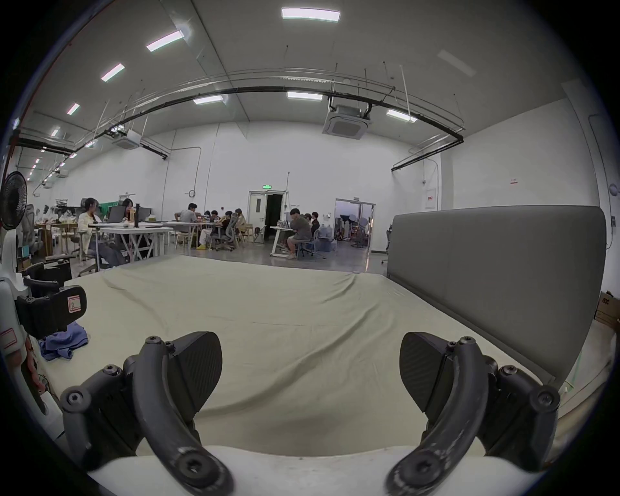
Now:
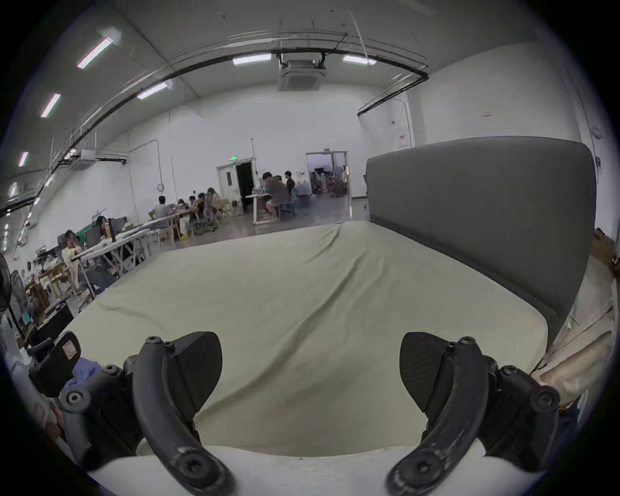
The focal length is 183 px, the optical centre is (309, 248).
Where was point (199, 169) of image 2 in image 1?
[232, 188]
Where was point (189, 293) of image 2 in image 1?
[197, 301]
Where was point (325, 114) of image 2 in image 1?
[360, 164]
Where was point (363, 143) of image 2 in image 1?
[392, 199]
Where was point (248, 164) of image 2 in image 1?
[279, 196]
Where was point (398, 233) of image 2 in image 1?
[411, 292]
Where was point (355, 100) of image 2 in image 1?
[392, 155]
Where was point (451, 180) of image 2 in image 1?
[471, 247]
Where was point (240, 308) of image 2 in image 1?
[245, 329]
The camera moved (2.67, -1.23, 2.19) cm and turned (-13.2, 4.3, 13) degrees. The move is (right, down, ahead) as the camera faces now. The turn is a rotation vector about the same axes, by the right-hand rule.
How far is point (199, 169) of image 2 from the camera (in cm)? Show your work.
Match in image 1: (232, 188)
Lens distortion: too large to triangulate
Depth ≈ 585.7 cm
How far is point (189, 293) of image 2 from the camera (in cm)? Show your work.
Match in image 1: (197, 301)
Lens distortion: too large to triangulate
Depth ≈ 63.2 cm
